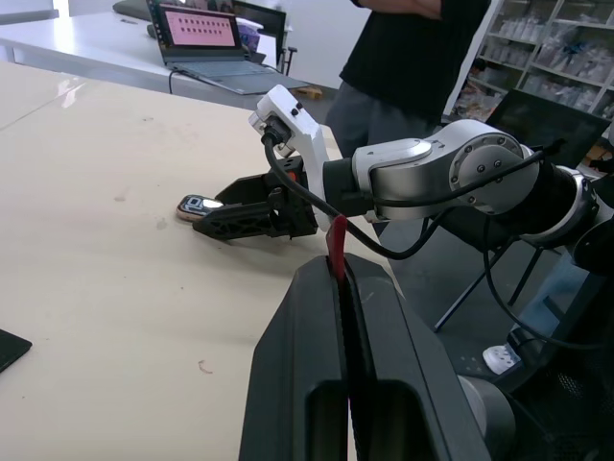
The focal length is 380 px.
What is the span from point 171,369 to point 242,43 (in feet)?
3.398

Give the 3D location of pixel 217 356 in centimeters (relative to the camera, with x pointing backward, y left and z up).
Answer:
(-23.1, 5.3, -7.7)

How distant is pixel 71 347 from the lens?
0.214m

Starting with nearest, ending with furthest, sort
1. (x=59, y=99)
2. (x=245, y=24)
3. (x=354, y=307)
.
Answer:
1. (x=354, y=307)
2. (x=59, y=99)
3. (x=245, y=24)

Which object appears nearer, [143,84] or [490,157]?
[490,157]

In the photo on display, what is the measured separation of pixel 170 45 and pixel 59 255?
0.768 meters

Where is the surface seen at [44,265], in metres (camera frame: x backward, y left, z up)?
(-0.261, 0.181, -0.024)

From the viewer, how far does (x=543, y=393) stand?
470 mm

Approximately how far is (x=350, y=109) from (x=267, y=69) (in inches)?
10.31

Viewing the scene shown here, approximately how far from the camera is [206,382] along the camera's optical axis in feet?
0.704

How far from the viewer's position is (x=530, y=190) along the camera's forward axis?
0.292 meters

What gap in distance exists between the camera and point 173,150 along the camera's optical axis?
0.475m

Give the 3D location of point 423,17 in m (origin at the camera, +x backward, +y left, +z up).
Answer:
(-0.905, -0.297, 0.523)

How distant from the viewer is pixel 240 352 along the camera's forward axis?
0.237 m

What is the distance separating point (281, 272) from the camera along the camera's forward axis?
1.040 feet

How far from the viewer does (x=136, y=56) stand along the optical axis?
904 mm

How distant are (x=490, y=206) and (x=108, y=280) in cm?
29.8

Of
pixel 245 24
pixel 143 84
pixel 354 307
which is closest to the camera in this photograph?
pixel 354 307

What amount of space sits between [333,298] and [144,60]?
994mm

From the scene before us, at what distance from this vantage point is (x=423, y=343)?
0.212ft

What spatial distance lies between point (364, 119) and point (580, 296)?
690mm

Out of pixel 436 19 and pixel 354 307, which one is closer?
pixel 354 307

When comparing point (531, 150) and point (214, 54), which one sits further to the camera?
point (214, 54)
